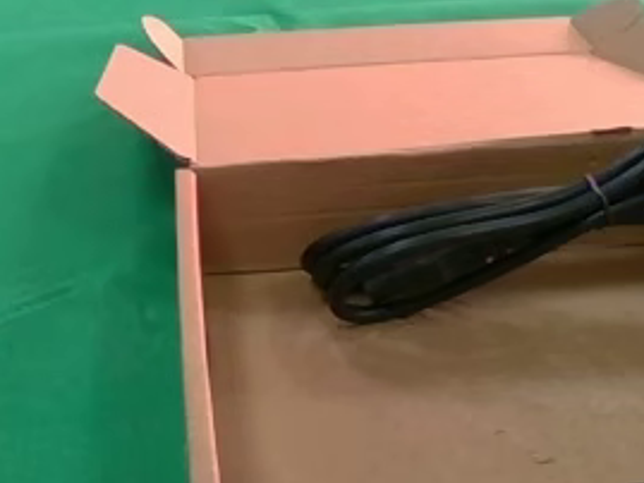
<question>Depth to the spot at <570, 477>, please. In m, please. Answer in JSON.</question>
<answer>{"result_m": 0.31}</answer>
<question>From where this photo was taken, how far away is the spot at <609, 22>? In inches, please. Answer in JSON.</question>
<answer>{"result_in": 21}</answer>
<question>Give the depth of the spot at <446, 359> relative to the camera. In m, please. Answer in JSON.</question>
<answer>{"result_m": 0.36}</answer>
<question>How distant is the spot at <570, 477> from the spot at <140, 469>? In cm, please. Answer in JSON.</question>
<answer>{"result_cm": 14}</answer>
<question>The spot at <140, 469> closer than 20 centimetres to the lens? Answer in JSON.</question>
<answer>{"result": false}</answer>
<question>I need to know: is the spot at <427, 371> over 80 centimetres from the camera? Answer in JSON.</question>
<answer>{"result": false}</answer>
